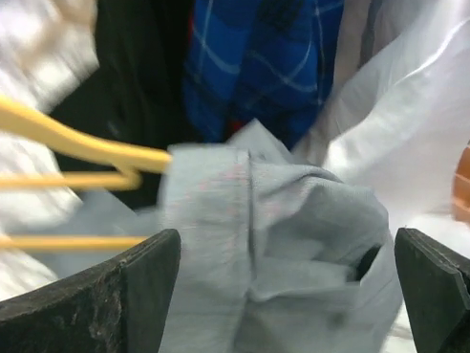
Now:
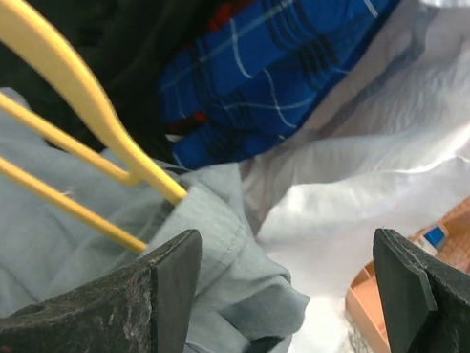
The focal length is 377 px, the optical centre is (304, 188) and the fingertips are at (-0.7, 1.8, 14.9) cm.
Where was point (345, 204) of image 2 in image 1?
[379, 135]
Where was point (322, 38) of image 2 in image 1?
out of view
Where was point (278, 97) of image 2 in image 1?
[279, 70]
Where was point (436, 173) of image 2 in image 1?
[455, 52]
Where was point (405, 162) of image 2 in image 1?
[412, 61]
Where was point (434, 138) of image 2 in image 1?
[425, 18]
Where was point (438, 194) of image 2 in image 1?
out of view
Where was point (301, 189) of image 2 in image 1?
[338, 142]
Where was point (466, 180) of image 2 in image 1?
out of view
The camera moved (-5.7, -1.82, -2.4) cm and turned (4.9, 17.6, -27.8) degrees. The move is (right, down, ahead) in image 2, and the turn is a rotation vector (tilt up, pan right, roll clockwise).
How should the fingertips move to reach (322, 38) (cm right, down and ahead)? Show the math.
Match in image 1: out of view, so can't triangulate
Depth by eye ≈ 30.3 cm
Right of the camera = (x - centre x) × depth / focal length = (322 - 304) × 30.3 / 377 = 1.4 cm
Down from the camera = (y - centre y) × depth / focal length = (38 - 188) × 30.3 / 377 = -12.1 cm
Offset = (right, down, depth) - fingertips = (1.4, -12.1, 30.3) - (-0.7, 1.8, 14.9) = (2.1, -13.9, 15.4) cm
Between the fingers? no
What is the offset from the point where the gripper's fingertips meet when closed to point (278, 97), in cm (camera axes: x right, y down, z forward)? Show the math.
Match in image 1: (279, 70)
Lens distortion: small
With the camera's turn undone = (279, 70) rotated by (-4.9, -17.6, 27.8) degrees = (217, 73)
Disparity in x = 217 - 278 = -61 px
Pixels from centre = 217 - 304 = -87 px
Depth = (focal length × move right - pixels from centre × move ahead) / disparity = (377 × (-5.7) - (-87) × (-2.4)) / (-61) = (-2148.9 - 208.8) / (-61) = -2357.7 / (-61) = 38.7 cm
Right of the camera = (x - centre x) × depth / focal length = (278 - 304) × 38.7 / 377 = -2.7 cm
Down from the camera = (y - centre y) × depth / focal length = (97 - 188) × 38.7 / 377 = -9.3 cm
Offset = (right, down, depth) - fingertips = (-2.7, -9.3, 38.7) - (-0.7, 1.8, 14.9) = (-2.0, -11.1, 23.8) cm
Between the fingers? no
